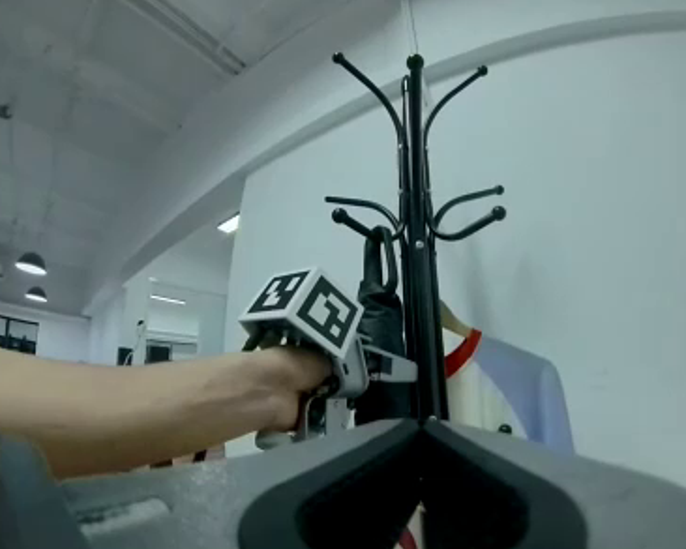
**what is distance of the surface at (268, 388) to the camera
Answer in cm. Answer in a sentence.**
The distance between the camera and the surface at (268, 388) comes out to 23.2 cm.

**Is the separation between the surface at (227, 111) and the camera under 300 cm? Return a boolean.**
true

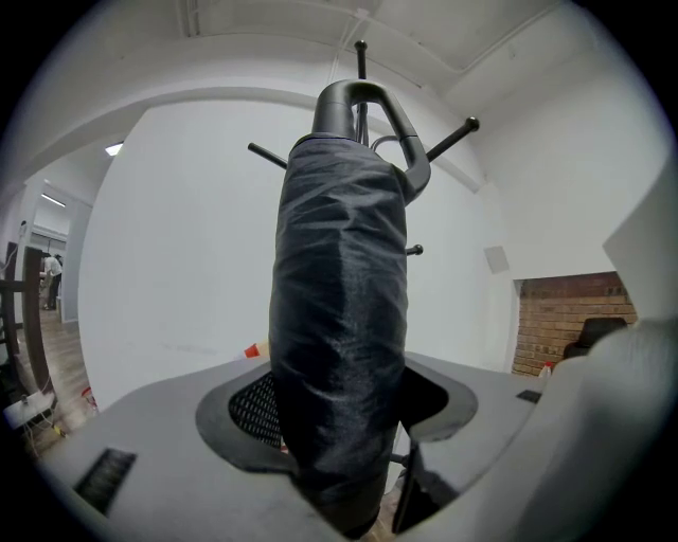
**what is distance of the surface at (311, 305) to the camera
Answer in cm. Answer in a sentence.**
The distance between the camera and the surface at (311, 305) comes out to 6.1 cm.

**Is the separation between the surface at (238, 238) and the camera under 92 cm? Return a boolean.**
true

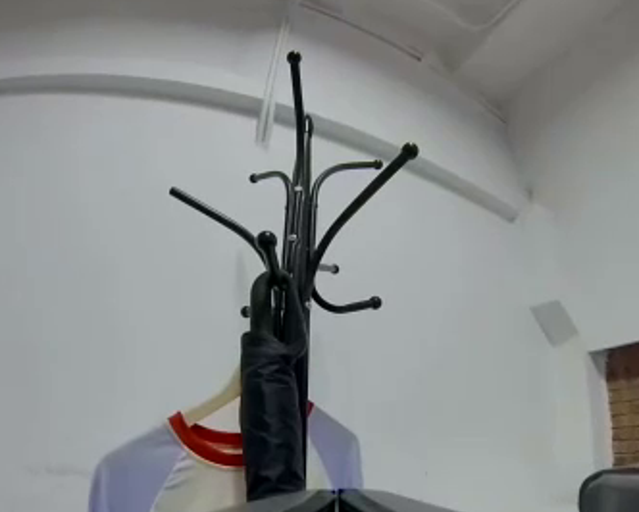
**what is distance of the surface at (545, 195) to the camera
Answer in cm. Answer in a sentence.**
The distance between the camera and the surface at (545, 195) comes out to 146.8 cm.

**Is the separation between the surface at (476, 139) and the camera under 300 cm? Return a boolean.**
true

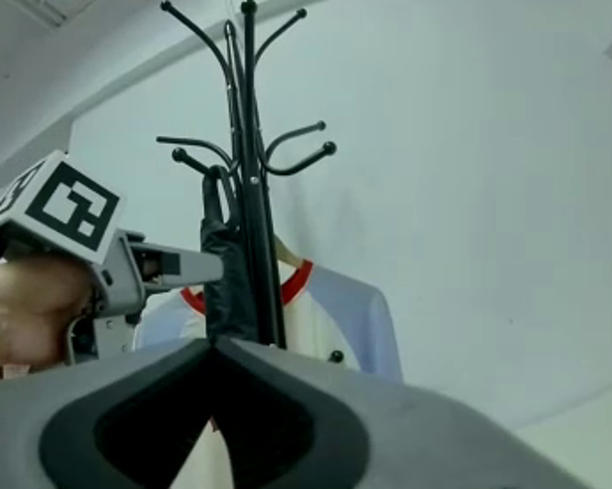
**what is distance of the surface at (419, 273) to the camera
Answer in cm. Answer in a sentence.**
The distance between the camera and the surface at (419, 273) comes out to 66.1 cm.

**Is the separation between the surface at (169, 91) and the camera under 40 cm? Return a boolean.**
false

